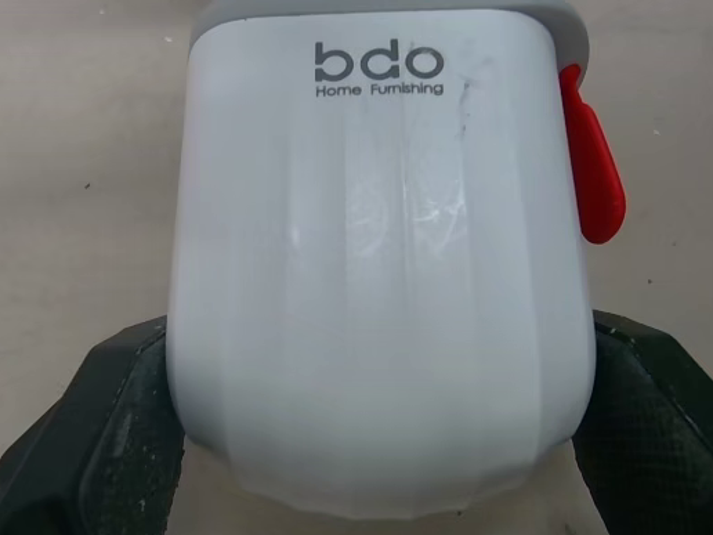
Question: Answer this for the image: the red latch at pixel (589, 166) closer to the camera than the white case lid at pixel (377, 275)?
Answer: no

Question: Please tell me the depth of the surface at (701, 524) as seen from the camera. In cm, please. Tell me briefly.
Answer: From where the picture was taken, the surface at (701, 524) is about 6.1 centimeters away.

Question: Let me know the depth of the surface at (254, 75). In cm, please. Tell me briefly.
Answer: The surface at (254, 75) lies at roughly 8.2 centimeters from the camera.

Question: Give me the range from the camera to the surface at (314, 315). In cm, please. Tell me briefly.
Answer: The depth of the surface at (314, 315) is 6.9 centimeters.

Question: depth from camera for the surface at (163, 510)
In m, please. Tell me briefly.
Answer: Relative to the camera, the surface at (163, 510) sits at a depth of 0.076 meters.

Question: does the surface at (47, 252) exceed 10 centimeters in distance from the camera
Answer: yes

